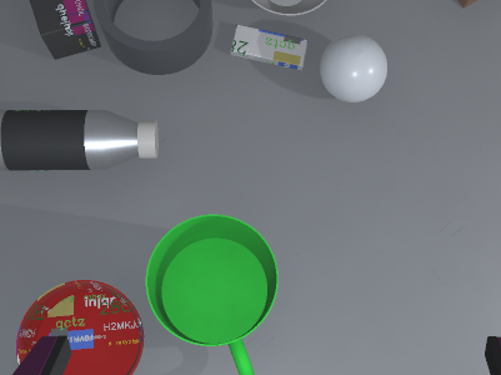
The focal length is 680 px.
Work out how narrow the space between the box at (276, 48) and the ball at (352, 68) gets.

18 mm

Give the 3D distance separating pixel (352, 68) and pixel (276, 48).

81 mm

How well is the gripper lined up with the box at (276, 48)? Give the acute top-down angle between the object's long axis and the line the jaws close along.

10°

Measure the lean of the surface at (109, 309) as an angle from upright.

90°

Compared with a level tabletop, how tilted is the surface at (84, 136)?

12°

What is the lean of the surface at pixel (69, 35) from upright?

0°

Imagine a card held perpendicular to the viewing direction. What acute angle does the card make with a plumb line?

76°

